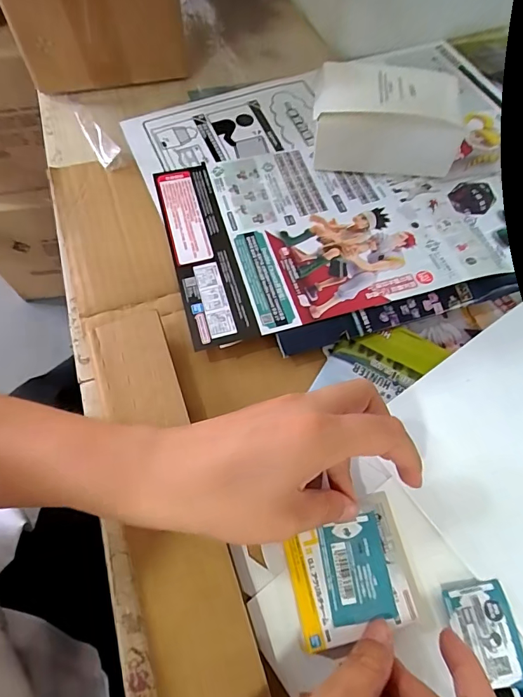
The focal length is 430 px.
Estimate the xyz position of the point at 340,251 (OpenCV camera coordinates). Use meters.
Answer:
(0.071, -0.087, 0.383)

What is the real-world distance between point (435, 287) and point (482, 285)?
4.2cm

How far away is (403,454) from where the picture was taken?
0.797 feet

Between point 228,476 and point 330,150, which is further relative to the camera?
point 330,150

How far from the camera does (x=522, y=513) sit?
0.981ft

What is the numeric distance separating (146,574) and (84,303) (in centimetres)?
22.0

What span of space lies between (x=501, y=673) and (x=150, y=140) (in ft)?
1.72

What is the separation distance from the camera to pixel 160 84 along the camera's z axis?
1.634 ft

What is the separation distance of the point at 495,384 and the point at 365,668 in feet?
0.72

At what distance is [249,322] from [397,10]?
1.414ft

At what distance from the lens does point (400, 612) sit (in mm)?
260

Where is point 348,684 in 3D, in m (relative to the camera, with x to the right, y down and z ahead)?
(0.044, 0.171, 0.218)

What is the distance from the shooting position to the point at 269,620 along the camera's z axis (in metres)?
0.27

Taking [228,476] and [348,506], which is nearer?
[228,476]

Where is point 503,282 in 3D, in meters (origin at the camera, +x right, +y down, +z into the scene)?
(0.208, -0.057, 0.369)

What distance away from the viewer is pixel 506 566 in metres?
0.28

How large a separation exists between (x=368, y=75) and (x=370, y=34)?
0.16 meters

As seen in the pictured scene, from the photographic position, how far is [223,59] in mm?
516

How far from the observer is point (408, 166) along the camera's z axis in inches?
16.78

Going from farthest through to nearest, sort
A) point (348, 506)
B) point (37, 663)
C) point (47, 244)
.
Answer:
point (47, 244) → point (37, 663) → point (348, 506)

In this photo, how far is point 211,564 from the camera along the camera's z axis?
0.904 feet

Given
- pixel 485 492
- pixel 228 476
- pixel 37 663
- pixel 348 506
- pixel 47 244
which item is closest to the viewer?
pixel 228 476

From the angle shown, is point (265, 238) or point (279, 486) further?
point (265, 238)
